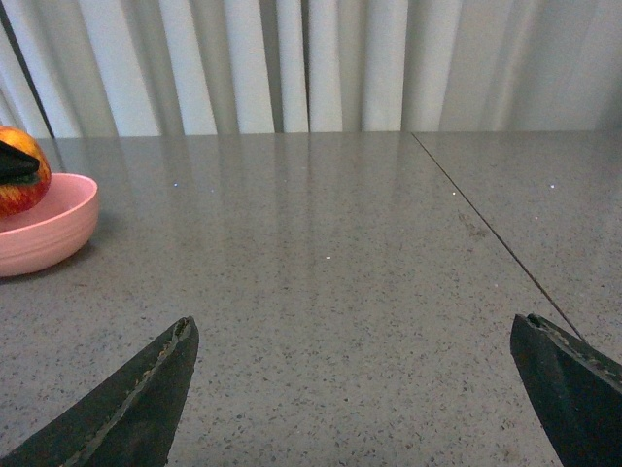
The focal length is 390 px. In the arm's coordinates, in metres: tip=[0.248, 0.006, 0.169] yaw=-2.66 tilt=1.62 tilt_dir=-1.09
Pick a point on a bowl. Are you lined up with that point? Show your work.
Bowl: pixel (44, 229)
Where the gripper would land, going straight down: below the image
Error right in the image ≈ -0.213 m
Error up in the image ≈ 0.180 m
Image right, in the arm's axes = (cos(yaw), sin(yaw)) = (cos(-2.66), sin(-2.66)) = (-0.886, -0.463)
Image up, in the arm's axes = (-sin(yaw), cos(yaw)) = (0.463, -0.886)
Move = error right · image right + error up · image up = -0.213 · (-0.886, -0.463) + 0.180 · (0.463, -0.886) = (0.272, -0.061) m
Target = tip + move = (0.248, 0.006) + (0.272, -0.061) = (0.520, -0.055) m
Length of the move = √(0.272² + (-0.061)²) = 0.279 m
Lined up (within 0.02 m)? 0.279 ≥ 0.02, so no
